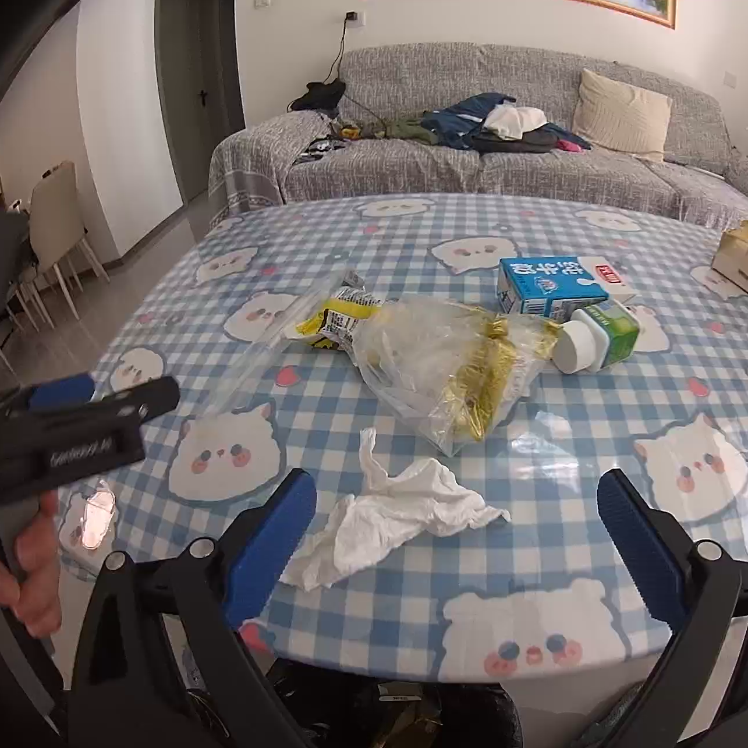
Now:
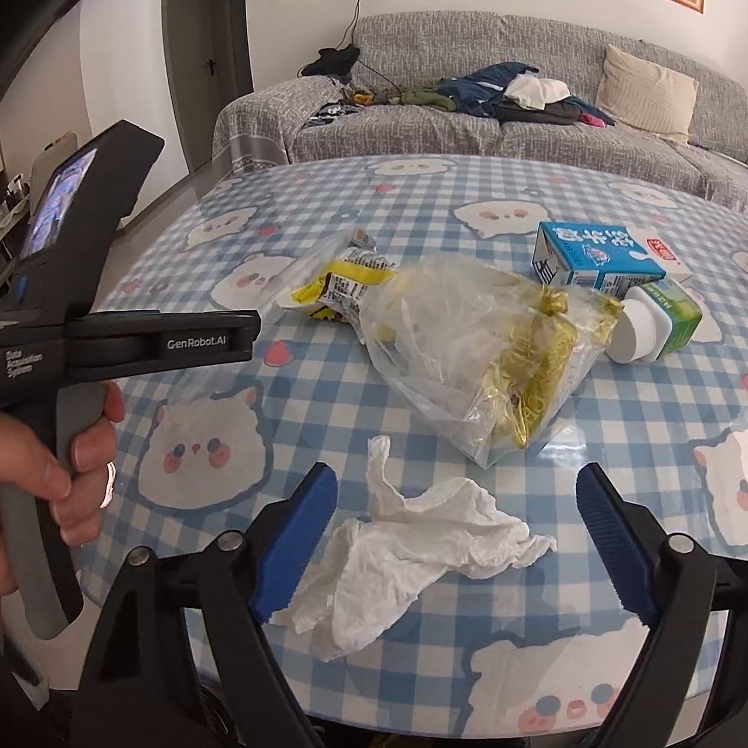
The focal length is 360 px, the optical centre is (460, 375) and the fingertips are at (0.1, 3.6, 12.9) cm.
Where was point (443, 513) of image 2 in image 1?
[415, 485]
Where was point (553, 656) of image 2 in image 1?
[512, 607]
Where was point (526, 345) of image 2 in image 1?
[480, 362]
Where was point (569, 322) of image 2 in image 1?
[511, 343]
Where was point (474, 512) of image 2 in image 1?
[438, 484]
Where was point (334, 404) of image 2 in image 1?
[334, 414]
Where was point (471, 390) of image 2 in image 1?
[437, 397]
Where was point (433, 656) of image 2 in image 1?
[413, 606]
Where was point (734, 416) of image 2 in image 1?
[677, 413]
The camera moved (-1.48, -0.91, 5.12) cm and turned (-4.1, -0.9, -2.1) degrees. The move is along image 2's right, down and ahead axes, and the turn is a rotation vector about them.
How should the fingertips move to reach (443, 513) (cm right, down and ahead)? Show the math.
In image 1: (415, 485)
Lens distortion: small
Without the rotation = (415, 485) rotated by (4.1, 0.9, 2.1) degrees = (418, 456)
Parallax in y = 456 - 513 = -57 px
Pixels from centre = 456 - 375 = 81 px
Depth = (focal length · move down - pixels from centre · move ahead) / parallax = (360 · (-0.91) - 81 · 5.12) / (-57) = (-327.6 - 414.72) / (-57) = -742.32 / (-57) = 13.0 cm
Right of the camera ≈ -0.6 cm
Down from the camera ≈ 5.2 cm
Offset = (right, down, depth) - fingertips = (-0.6, 5.2, 13.0) - (0.1, 3.6, 12.9) = (-0.7, 1.6, 0.1) cm
Would closing now pinch that exact spot? maybe
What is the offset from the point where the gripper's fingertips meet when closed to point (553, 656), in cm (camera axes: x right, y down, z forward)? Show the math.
In image 1: (512, 607)
Lens distortion: too large to triangulate
Depth ≈ 11.4 cm
Right of the camera ≈ 4.0 cm
Down from the camera ≈ 11.9 cm
Offset = (right, down, depth) - fingertips = (4.0, 11.9, 11.4) - (0.1, 3.6, 12.9) = (3.9, 8.3, -1.5) cm
Would closing now pinch that exact spot? no
